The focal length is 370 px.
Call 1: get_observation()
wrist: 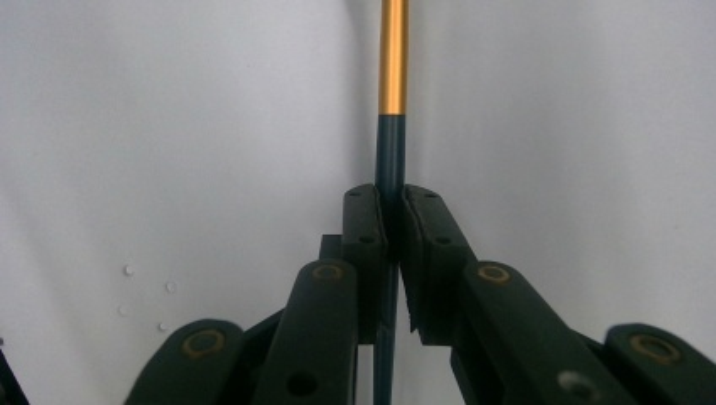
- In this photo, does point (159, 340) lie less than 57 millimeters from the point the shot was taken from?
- No.
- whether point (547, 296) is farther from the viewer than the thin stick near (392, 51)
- Yes.
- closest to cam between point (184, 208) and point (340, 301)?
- Point (340, 301).
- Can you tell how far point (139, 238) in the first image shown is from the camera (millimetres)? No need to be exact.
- 120 millimeters.
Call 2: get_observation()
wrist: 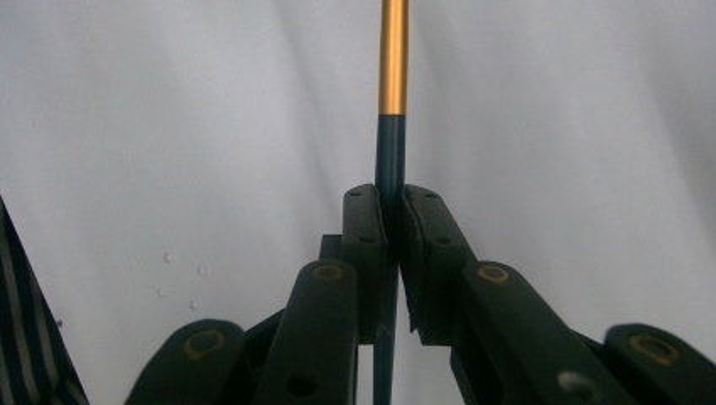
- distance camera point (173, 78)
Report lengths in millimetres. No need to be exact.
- 149 millimeters.
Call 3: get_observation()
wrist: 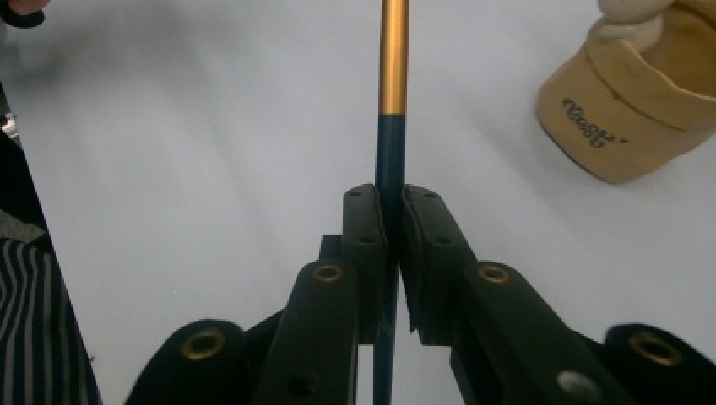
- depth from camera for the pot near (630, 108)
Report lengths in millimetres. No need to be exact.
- 169 millimeters.
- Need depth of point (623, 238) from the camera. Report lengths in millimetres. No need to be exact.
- 204 millimeters.
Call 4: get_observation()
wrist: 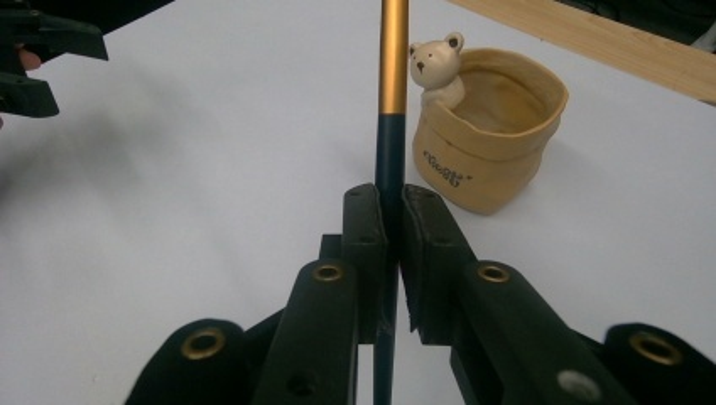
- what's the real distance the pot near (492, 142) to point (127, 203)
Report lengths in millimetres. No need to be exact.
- 278 millimeters.
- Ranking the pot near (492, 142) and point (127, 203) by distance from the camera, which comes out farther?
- Point (127, 203).
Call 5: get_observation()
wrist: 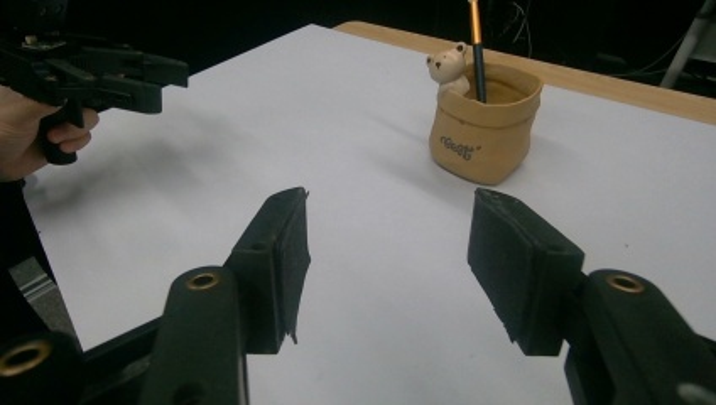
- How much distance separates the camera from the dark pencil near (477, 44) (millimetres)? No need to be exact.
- 303 millimeters.
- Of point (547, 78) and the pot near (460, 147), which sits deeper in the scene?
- Point (547, 78).
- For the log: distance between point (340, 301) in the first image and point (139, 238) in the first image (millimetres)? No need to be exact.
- 90 millimeters.
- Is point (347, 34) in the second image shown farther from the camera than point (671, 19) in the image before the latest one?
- No.
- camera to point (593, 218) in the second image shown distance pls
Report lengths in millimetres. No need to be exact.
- 151 millimeters.
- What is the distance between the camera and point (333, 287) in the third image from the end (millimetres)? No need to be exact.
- 69 millimeters.
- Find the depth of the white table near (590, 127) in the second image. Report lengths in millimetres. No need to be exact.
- 150 millimeters.
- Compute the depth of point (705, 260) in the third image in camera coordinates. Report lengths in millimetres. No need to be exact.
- 196 millimeters.
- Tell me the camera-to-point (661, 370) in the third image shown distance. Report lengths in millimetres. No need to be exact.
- 51 millimeters.
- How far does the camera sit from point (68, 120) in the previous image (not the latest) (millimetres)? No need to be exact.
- 362 millimeters.
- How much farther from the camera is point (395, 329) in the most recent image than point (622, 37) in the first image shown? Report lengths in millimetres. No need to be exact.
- 119 millimeters.
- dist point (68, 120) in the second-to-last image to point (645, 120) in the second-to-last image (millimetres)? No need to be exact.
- 514 millimeters.
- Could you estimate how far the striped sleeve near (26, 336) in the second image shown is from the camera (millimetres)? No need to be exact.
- 151 millimeters.
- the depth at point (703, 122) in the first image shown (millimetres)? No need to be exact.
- 114 millimeters.
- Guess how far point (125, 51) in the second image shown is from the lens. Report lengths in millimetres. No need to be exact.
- 148 millimeters.
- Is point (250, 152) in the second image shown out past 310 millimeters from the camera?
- No.
